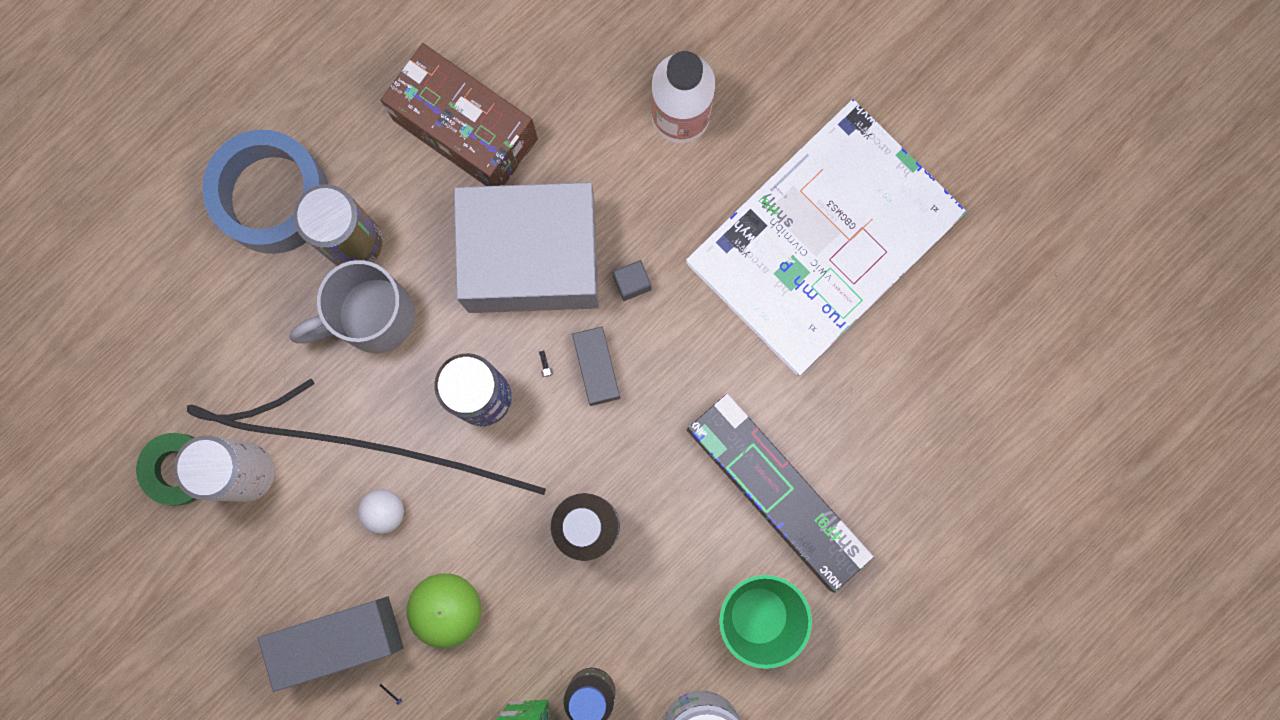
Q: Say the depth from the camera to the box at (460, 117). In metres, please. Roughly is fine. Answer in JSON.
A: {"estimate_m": 1.4}
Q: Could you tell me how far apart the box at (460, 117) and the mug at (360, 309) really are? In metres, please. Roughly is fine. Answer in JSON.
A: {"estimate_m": 0.2}
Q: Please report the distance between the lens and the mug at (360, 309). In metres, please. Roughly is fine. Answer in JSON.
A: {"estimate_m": 1.4}
